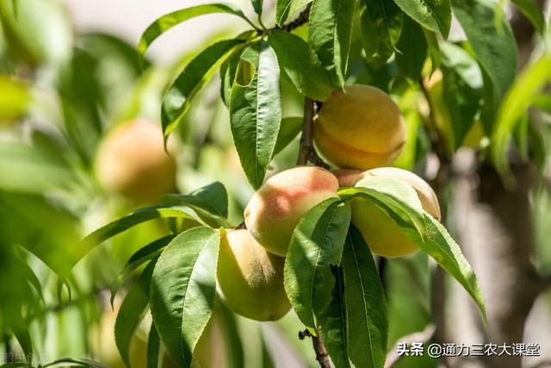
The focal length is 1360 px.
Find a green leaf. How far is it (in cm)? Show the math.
Pixel: (256, 112)
Opposite edges: (252, 184), (263, 40)
Span in the image = √((263 − 252)² + (184 − 40)²) = 144 px
Physical span ≈ 8.5 cm
Distance from the camera = focal length × physical span ÷ span in the image = 1360 × 8.5 ÷ 144 = 80.3 cm
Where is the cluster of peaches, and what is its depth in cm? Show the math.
Pixel: (303, 188)
Opposite edges: (220, 291), (401, 115)
Span in the image = √((401 − 220)² + (291 − 115)²) = 252 px
Physical span ≈ 15.3 cm
Distance from the camera = focal length × physical span ÷ span in the image = 1360 × 15.3 ÷ 252 = 82.6 cm
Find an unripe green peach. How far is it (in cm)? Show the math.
Pixel: (287, 204)
Opposite edges: (253, 236), (325, 169)
Span in the image = √((325 − 253)² + (236 − 169)²) = 98 px
Physical span ≈ 5.8 cm
Distance from the camera = focal length × physical span ÷ span in the image = 1360 × 5.8 ÷ 98 = 80.5 cm
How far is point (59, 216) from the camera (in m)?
0.512
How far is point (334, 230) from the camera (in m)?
0.765
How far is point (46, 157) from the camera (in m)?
0.510
